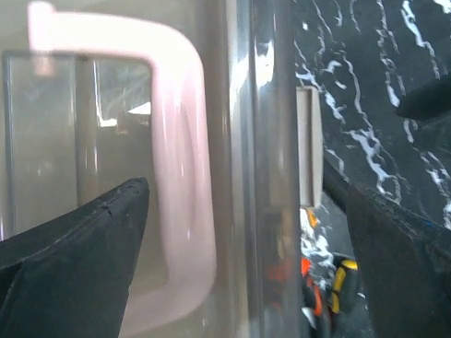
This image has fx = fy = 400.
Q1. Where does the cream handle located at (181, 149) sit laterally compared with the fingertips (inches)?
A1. From here, 0.9in left.

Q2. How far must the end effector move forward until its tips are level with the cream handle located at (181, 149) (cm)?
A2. 0.9cm from the fingertips.

